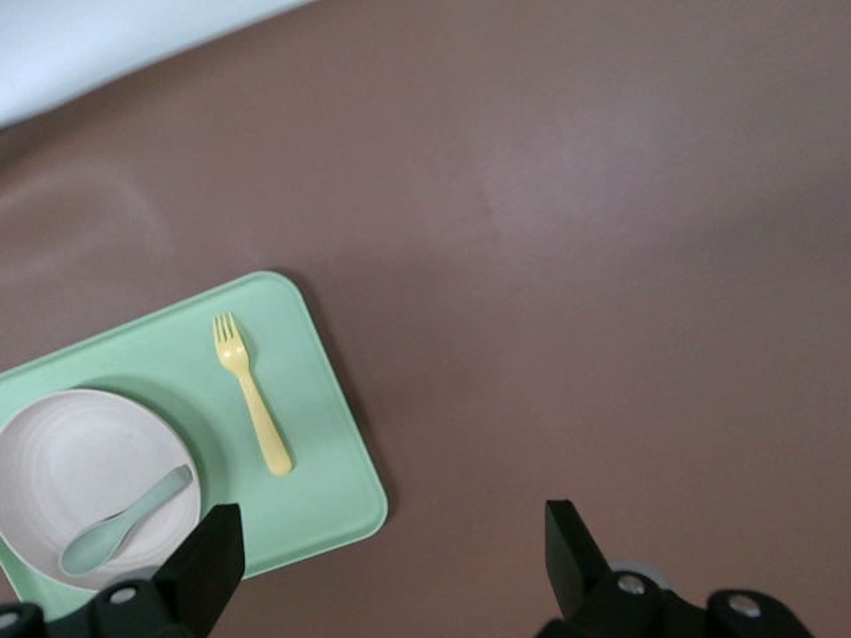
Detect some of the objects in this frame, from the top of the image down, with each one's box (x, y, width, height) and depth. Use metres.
1. green tray: [0, 271, 387, 347]; 0.485 m
2. yellow fork: [214, 314, 79, 162]; 0.461 m
3. white plate: [0, 389, 201, 201]; 0.483 m
4. green spoon: [59, 465, 134, 112]; 0.479 m

